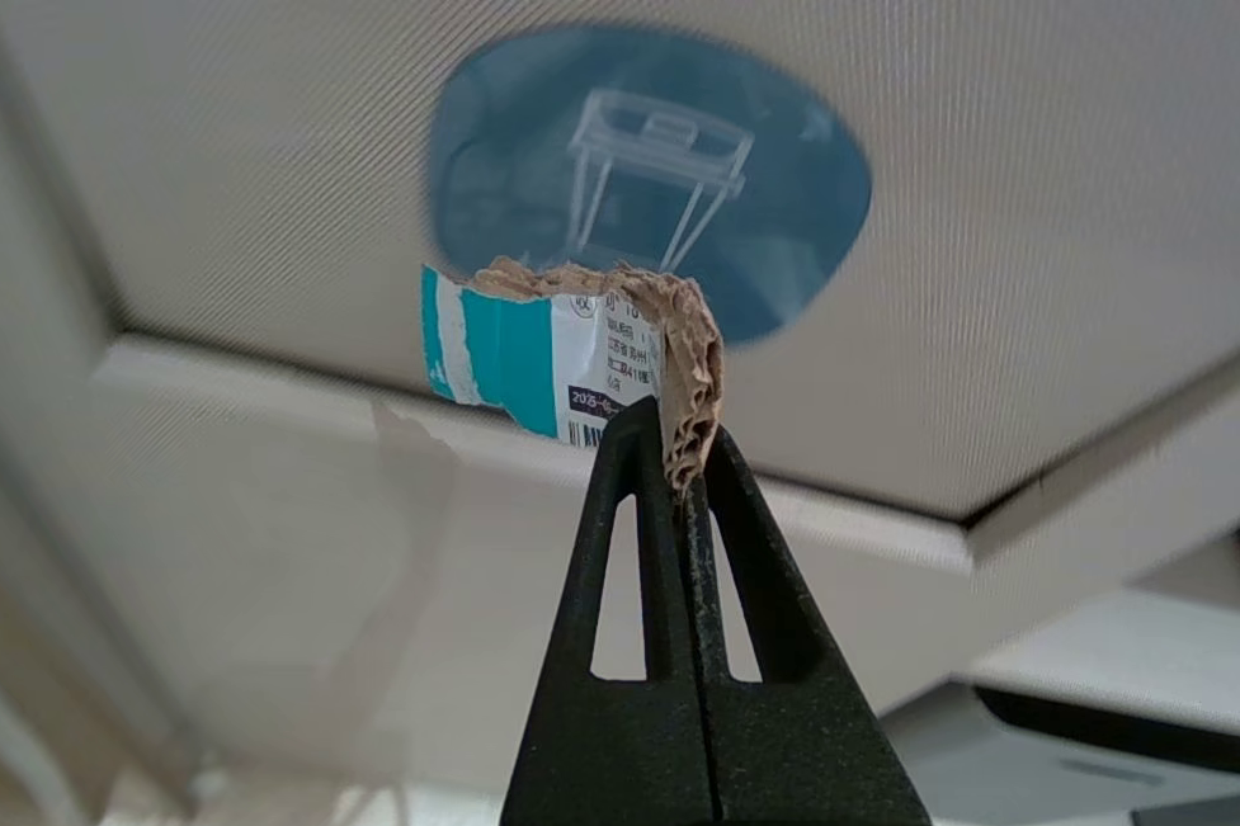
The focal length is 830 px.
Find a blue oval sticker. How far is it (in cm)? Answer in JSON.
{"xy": [783, 164], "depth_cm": 17.8}
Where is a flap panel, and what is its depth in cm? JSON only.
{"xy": [1050, 192], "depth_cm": 17.8}
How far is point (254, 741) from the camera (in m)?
0.57
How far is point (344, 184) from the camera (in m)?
0.19
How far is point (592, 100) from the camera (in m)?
0.17
